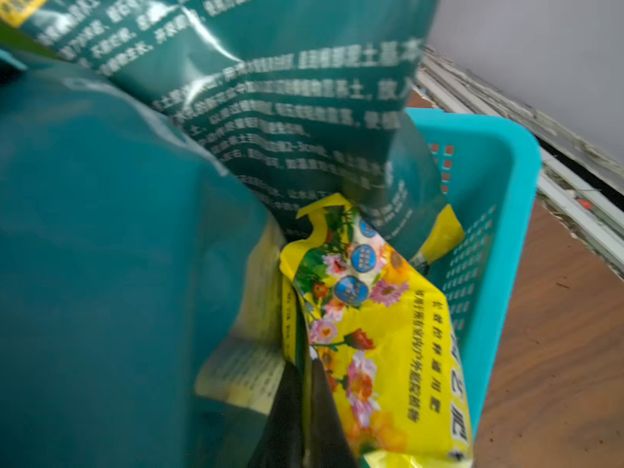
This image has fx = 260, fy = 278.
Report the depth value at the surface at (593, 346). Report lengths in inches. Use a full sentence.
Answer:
The camera sees the surface at (593, 346) at a depth of 8.1 inches.
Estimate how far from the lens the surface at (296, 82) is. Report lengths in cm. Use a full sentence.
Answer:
From where the picture was taken, the surface at (296, 82) is about 7.7 centimetres away.
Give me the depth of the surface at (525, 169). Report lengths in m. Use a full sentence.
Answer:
Seen from the camera, the surface at (525, 169) lies at a depth of 0.163 metres.
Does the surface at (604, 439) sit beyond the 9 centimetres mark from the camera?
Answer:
Yes.
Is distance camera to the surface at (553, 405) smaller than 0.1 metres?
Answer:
No.
